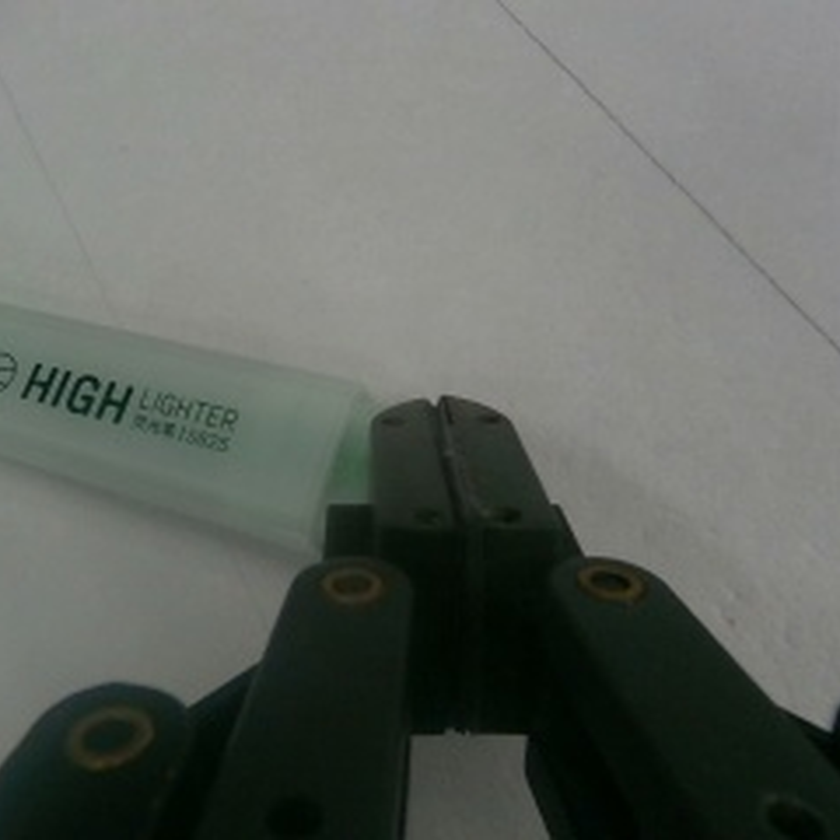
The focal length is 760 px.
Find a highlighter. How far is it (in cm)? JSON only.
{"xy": [64, 411], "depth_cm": 11.9}
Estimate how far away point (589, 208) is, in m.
0.126
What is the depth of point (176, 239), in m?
0.139
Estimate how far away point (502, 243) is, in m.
0.126
